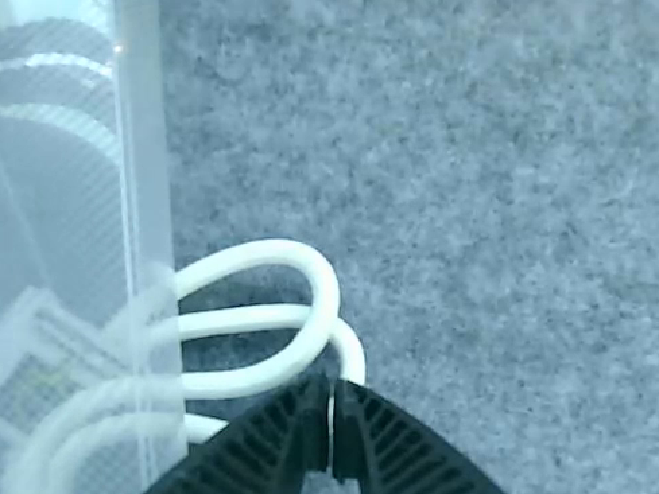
**Give me the depth of the surface at (320, 447).**
114 mm

**Give me the depth of the surface at (121, 386).**
126 mm

**Give me the depth of the surface at (514, 346).**
138 mm

**Give me the depth of the surface at (471, 399).**
136 mm

**Give me the depth of the surface at (403, 290).**
140 mm

